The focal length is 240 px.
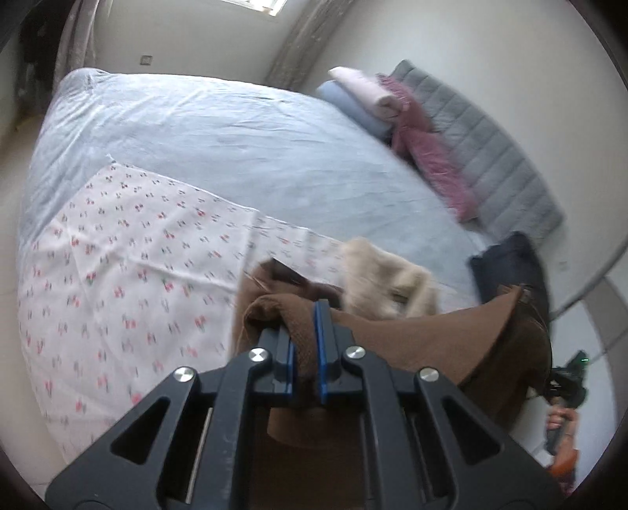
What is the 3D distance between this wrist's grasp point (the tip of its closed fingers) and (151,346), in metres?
0.174

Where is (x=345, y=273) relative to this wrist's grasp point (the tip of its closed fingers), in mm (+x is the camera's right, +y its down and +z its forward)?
(59, -2, 208)

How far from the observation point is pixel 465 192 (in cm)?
109.5

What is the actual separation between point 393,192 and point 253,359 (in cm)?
82.9

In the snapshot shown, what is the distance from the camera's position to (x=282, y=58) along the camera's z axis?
1.692 metres

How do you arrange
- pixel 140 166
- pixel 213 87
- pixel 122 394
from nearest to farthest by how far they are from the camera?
pixel 122 394 < pixel 140 166 < pixel 213 87

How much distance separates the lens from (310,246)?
0.411 metres

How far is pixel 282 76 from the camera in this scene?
183.8cm

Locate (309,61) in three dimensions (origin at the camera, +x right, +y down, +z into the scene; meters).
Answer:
(0.052, -1.855, 1.823)

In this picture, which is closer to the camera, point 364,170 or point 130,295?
point 130,295

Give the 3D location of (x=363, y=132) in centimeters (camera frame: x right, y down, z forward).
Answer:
(33.2, -66.6, 121.2)

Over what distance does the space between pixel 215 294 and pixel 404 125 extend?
4.615 ft

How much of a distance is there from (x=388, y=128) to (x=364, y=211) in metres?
0.961

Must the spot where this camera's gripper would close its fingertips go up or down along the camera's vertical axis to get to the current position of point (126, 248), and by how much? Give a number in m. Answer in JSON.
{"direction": "up", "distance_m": 0.038}

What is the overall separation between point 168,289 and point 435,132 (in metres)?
1.798

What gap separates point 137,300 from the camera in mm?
212

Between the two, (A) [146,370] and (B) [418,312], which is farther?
(B) [418,312]

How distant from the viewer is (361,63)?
1.648m

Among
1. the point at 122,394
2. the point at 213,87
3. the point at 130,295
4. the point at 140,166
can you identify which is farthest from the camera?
the point at 213,87

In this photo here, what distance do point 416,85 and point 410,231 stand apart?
1493 mm

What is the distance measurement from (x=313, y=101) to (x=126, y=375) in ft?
4.631

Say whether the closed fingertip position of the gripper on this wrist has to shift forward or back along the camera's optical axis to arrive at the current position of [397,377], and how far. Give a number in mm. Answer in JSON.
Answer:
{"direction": "back", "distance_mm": 60}

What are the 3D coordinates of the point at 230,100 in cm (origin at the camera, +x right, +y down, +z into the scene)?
(-25.2, -51.4, 67.8)

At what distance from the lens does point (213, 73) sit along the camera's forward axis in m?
1.532

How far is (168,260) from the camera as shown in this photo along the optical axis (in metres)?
0.265

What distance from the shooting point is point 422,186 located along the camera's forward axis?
1075 millimetres

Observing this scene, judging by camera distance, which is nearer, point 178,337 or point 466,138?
point 178,337
